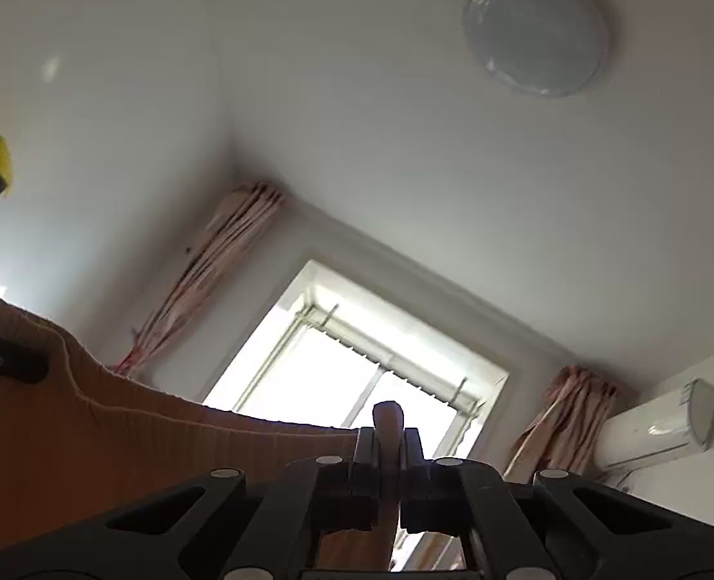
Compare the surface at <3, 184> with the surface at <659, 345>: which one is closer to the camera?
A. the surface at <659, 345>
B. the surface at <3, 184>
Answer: B
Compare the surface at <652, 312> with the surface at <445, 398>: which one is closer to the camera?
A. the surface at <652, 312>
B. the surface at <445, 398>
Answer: A
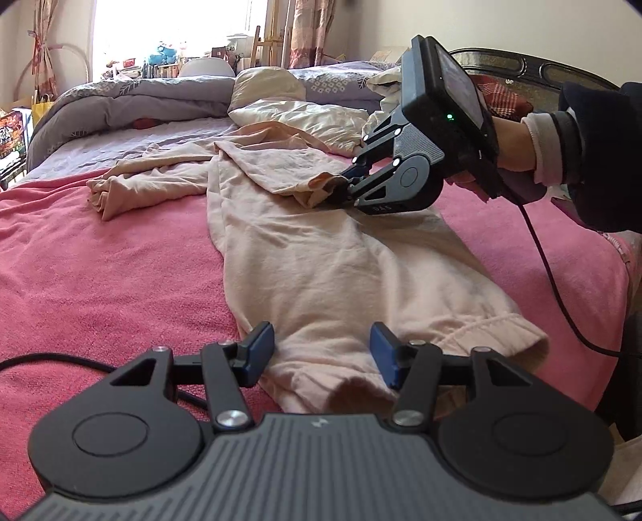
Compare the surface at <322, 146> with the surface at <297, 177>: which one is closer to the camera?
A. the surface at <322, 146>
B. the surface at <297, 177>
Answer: B
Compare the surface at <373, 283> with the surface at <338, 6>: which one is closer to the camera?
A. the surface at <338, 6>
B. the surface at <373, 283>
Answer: B
